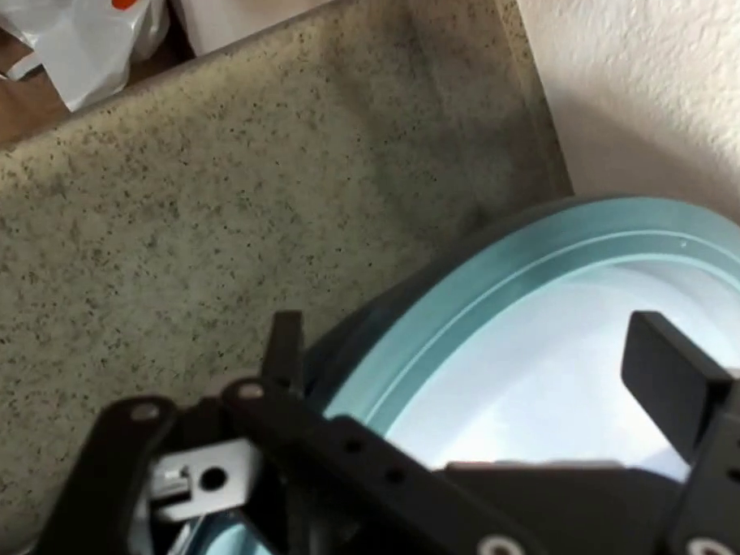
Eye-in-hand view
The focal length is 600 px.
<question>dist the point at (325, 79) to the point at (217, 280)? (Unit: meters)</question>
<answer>approx. 0.184 metres</answer>
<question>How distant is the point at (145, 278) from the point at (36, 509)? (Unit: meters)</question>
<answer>approx. 0.187 metres</answer>
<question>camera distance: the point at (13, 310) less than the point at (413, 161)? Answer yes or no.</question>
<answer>yes</answer>
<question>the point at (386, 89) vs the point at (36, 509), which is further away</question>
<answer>the point at (386, 89)</answer>
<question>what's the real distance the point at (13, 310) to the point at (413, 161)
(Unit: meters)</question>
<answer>approx. 0.334 metres</answer>
